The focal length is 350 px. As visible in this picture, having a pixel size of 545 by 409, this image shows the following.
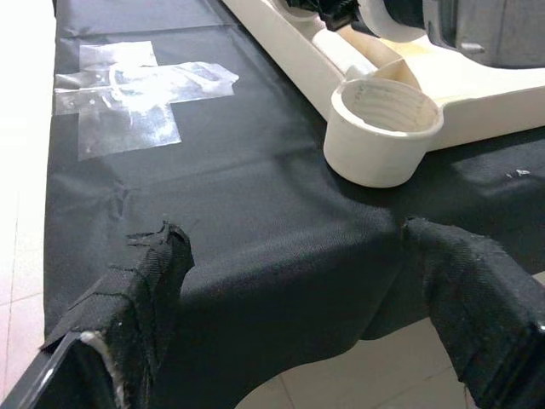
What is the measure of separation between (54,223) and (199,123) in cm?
11.5

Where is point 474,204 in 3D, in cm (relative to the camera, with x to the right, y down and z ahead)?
(12.1, 0.0, 21.1)

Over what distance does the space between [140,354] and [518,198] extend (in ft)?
0.775

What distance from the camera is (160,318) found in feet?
0.261

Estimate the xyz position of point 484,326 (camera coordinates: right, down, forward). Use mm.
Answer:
(42, 24, 69)

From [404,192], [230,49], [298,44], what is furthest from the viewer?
[230,49]

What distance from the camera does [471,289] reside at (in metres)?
0.073

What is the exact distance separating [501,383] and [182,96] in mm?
267

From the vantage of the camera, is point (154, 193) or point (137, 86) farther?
point (137, 86)

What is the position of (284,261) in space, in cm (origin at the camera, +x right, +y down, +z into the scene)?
(0.5, 2.8, 17.5)

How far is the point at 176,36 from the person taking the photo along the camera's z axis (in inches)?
13.77

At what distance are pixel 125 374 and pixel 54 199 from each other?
0.162m

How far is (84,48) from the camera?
1.043 ft

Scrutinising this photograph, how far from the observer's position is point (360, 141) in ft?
0.652

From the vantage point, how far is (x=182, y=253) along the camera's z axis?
97mm

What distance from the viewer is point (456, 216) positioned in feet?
0.678

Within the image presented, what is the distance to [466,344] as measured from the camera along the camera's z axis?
75 millimetres

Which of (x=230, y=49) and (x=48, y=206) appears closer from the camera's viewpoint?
(x=48, y=206)

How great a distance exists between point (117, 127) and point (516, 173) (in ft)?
0.896

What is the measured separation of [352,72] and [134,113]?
0.158 meters

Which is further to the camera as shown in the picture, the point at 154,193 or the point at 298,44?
the point at 298,44

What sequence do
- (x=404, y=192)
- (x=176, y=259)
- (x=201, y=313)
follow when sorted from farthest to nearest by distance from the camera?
(x=404, y=192) > (x=201, y=313) > (x=176, y=259)

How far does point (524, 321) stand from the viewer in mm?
60
